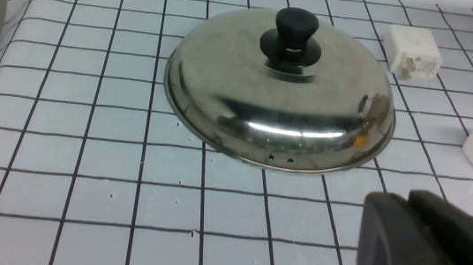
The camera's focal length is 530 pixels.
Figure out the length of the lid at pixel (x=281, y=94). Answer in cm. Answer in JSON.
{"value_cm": 21.2}
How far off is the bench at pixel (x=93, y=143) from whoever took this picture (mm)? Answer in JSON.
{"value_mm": 439}
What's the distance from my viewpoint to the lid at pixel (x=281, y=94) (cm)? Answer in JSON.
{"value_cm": 45.7}
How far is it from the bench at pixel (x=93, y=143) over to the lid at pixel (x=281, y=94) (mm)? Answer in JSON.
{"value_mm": 164}
